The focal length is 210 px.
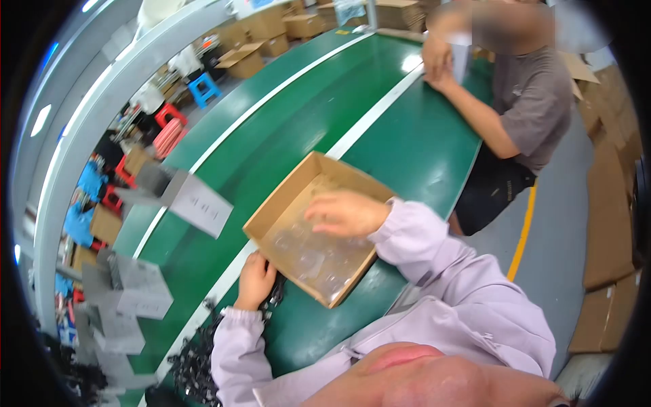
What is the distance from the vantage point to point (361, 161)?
488 mm

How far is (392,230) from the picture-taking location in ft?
0.968

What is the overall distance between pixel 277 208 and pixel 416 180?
0.320 metres

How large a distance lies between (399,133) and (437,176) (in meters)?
0.160

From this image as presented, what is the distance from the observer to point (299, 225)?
1.499ft

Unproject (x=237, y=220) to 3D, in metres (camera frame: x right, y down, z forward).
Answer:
(-0.268, 0.036, 0.547)

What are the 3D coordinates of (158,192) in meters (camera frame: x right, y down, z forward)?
(-0.428, -0.038, 0.377)

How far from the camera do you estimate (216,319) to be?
0.389 m

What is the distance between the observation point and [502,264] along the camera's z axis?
977 millimetres

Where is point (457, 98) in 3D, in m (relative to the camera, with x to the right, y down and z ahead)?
(0.375, -0.327, 0.475)

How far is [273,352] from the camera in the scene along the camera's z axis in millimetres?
358

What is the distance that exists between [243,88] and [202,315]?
1.089 m

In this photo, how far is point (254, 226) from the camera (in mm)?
406

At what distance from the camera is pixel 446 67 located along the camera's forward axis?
47.0cm

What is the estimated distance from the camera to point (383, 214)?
1.003ft

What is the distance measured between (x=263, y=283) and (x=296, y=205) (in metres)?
0.189

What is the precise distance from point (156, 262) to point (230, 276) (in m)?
0.373
